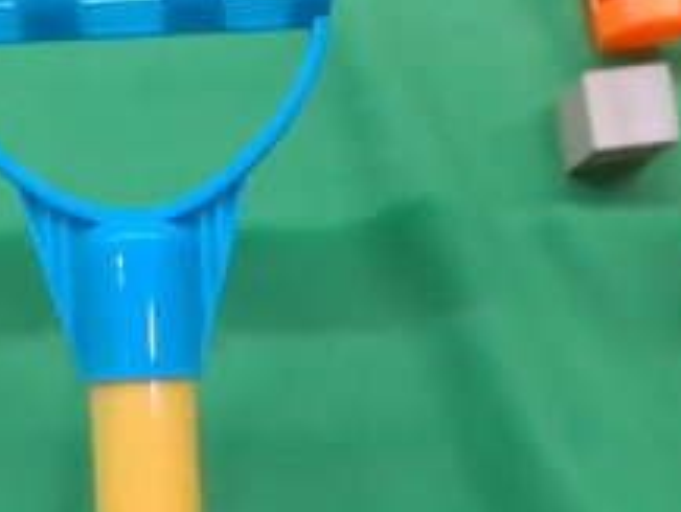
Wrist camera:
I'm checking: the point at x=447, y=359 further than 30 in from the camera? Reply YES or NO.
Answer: NO
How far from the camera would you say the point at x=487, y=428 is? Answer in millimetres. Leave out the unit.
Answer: 331
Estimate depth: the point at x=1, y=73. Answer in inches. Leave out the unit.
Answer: 13.1
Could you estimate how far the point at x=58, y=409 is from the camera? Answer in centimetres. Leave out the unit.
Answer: 31.7
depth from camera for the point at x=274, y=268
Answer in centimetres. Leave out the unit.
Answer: 33.3
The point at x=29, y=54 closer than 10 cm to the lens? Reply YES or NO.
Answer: NO
